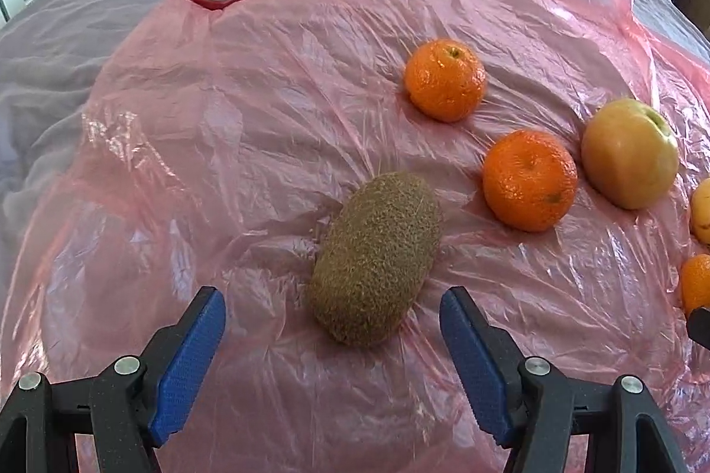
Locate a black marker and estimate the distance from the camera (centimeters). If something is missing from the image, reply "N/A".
N/A
For a 2 cm opening, is the kiwi narrow enough? Return a boolean. If something is missing from the image, reply "N/A".
false
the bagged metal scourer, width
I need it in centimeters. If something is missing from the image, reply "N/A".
N/A
